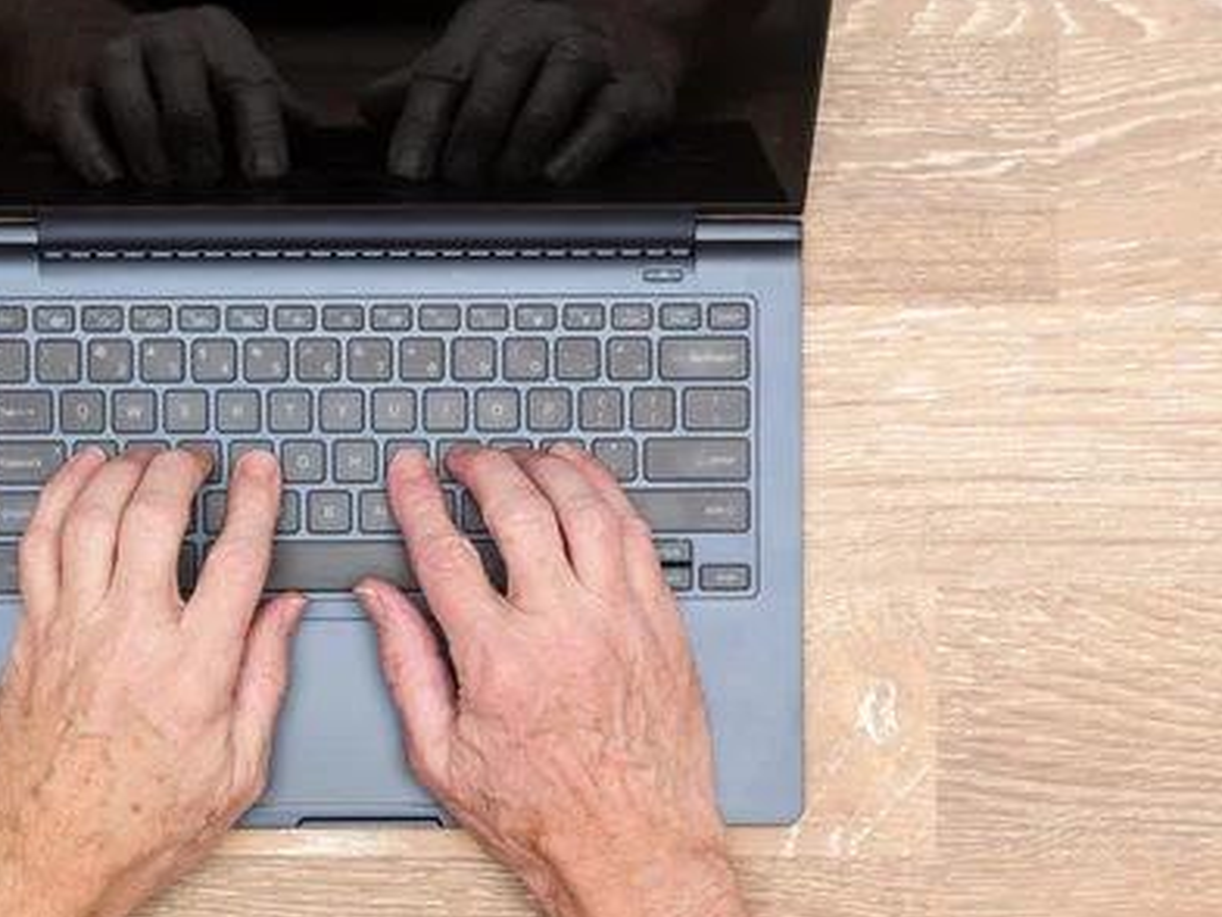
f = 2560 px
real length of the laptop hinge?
0.231 m

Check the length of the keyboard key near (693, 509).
0.042 m

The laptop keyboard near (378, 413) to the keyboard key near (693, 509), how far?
0.117 m

